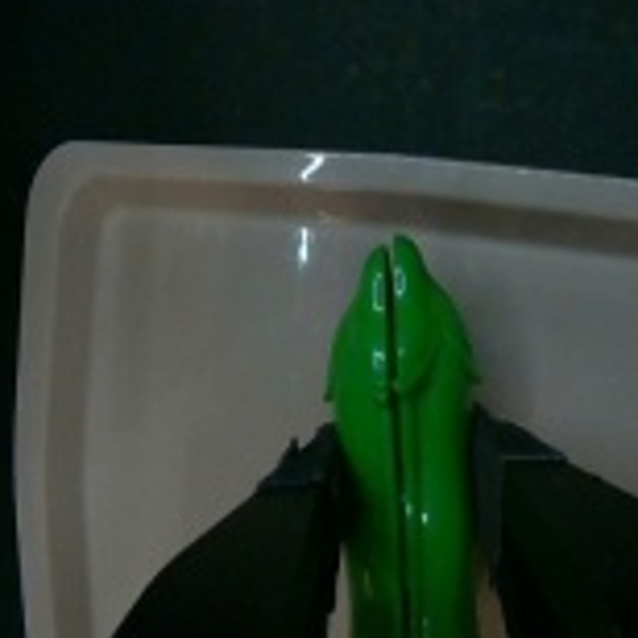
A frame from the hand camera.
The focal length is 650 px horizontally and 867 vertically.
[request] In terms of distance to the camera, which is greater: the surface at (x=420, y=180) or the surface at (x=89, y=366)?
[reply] The surface at (x=89, y=366).
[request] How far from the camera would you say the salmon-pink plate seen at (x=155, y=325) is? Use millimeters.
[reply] The depth is 197 millimeters.
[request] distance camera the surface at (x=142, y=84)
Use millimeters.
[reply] The depth is 193 millimeters.
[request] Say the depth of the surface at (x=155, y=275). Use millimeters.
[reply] 196 millimeters from the camera.
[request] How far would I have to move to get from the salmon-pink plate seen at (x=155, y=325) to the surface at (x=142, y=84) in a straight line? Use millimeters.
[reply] Around 51 millimeters, point to point.
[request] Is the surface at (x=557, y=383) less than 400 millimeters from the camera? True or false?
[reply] true
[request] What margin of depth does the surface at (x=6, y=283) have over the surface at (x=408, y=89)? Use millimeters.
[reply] I'd say 53 millimeters.
